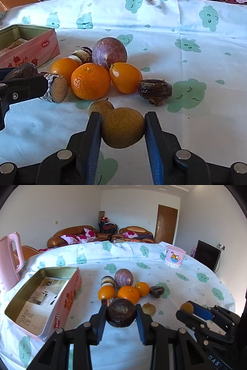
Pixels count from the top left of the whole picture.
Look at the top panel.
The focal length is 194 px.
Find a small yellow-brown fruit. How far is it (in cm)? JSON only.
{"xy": [122, 127], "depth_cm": 10.4}
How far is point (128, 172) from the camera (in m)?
0.137
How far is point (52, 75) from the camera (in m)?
0.211
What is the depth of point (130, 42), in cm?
36.0
